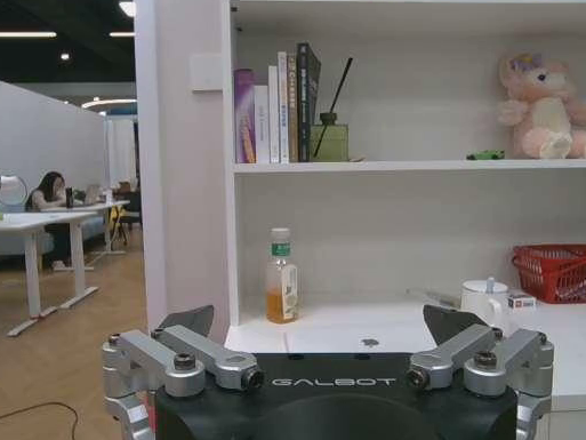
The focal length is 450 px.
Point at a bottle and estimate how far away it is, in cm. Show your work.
Pixel: (280, 270)
Endpoints: (282, 228), (282, 322)
Span in pixels = 322 − 228 = 94 px
True span ≈ 20.3 cm
Distance = focal length × true span / span in pixels = 450 × 20.3 / 94 = 97.2 cm
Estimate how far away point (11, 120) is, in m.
5.10
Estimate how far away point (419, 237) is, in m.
1.20
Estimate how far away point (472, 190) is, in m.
1.20
